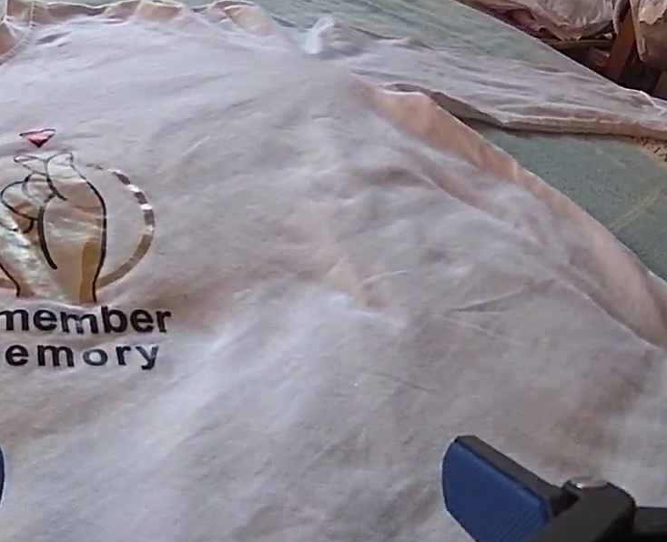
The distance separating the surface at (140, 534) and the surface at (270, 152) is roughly 7.6 in.
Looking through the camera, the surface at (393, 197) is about 11.5 in away.
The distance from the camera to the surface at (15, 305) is 7.4 in.
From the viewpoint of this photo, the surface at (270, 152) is 11.7 in away.
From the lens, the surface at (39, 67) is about 12.8 in away.
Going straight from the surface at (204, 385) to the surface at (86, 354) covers 1.4 in.
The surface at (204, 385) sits 7.3 in from the camera.
